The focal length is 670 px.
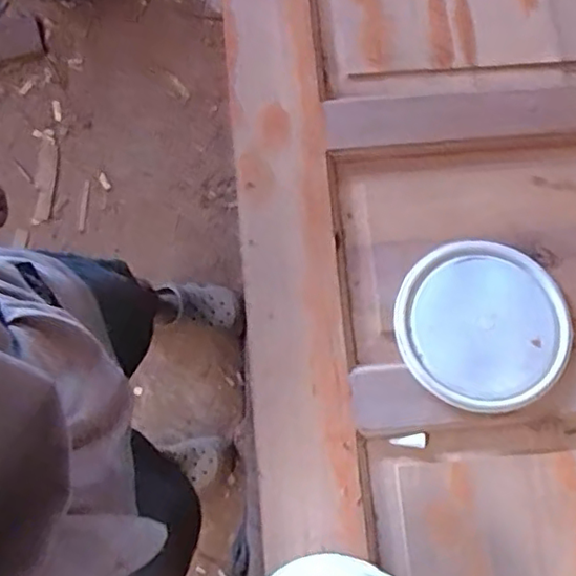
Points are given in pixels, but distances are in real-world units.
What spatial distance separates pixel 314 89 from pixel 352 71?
51 mm

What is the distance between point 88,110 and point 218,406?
832 mm

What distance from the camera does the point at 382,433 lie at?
26.61 inches

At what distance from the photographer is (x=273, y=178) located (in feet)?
2.420

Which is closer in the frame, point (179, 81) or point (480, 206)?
point (480, 206)

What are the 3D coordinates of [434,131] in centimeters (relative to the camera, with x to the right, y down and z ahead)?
(16.7, -17.8, 76.1)

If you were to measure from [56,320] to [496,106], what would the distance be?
1.773 feet

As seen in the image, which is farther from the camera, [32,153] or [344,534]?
[32,153]

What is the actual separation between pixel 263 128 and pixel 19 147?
114.0 cm

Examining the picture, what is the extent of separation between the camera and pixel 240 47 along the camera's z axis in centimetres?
77.4

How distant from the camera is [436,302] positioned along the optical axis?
0.700 meters

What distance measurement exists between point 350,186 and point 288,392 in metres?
0.241

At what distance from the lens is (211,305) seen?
1.483 meters

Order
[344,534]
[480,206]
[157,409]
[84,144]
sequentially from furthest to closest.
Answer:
1. [84,144]
2. [157,409]
3. [480,206]
4. [344,534]

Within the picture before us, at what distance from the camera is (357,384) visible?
0.689 meters

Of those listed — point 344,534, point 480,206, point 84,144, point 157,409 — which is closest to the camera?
point 344,534

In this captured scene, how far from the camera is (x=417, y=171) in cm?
75.1

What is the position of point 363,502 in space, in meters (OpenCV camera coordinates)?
(0.075, 0.212, 0.660)

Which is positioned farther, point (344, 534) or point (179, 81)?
point (179, 81)

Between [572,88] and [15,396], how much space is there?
0.689 metres

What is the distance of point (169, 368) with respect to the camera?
149.5cm

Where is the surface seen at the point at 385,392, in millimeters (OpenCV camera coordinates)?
(100, 107, 683)

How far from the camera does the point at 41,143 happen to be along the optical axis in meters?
1.673
